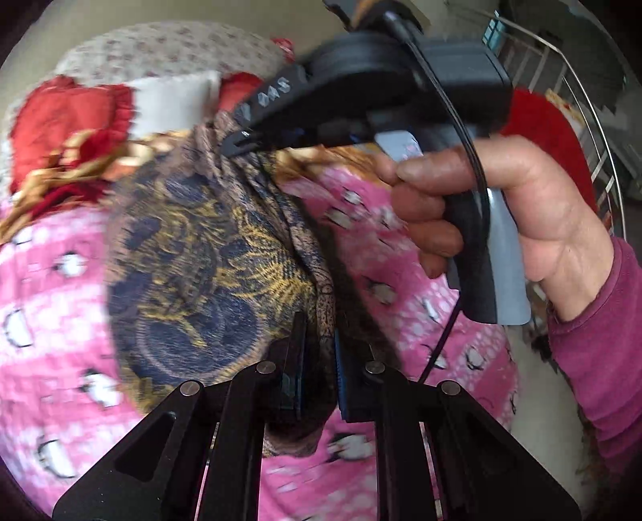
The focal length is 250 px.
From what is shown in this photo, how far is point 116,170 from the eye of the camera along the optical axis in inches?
9.32

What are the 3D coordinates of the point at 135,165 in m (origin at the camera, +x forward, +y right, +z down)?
(0.241, -0.241, -0.129)

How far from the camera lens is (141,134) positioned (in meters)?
0.443

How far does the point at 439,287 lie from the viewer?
414 millimetres

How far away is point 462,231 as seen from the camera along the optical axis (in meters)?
0.108

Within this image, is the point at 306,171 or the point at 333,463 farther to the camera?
the point at 306,171

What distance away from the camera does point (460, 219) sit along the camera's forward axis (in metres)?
0.106

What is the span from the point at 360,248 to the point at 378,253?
1.31 inches

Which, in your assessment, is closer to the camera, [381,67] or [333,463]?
[381,67]

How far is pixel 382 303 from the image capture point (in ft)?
1.121

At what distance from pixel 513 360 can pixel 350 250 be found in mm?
437

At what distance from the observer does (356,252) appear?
0.377 meters

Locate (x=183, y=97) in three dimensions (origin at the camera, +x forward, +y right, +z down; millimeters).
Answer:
(503, -378, -469)

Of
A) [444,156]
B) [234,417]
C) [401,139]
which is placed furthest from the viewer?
[401,139]

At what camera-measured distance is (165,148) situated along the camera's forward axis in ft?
0.932

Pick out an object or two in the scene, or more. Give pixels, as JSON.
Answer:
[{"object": "bed", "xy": [60, 320]}]

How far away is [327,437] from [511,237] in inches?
8.63
